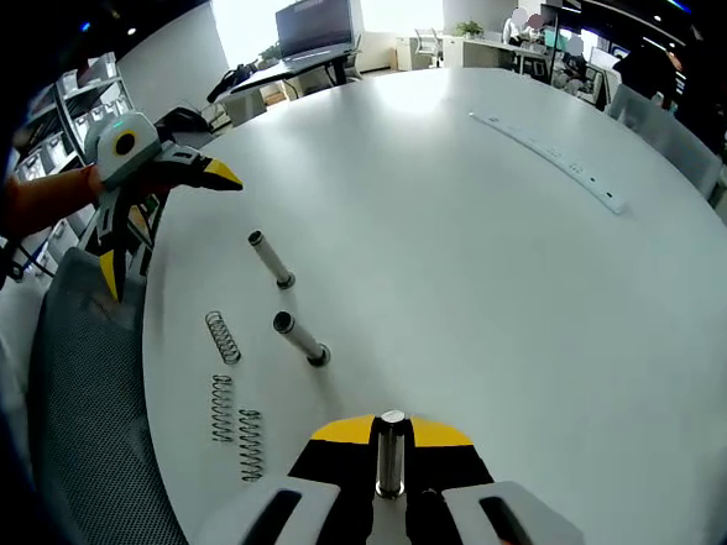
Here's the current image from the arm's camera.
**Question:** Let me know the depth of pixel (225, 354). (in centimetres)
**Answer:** 18.8

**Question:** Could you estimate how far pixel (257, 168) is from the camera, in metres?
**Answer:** 0.369

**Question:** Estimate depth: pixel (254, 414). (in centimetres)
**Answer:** 15.8

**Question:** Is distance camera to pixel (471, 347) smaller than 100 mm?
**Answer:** no

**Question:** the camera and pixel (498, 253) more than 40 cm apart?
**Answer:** no

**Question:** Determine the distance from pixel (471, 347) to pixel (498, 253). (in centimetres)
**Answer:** 8.9

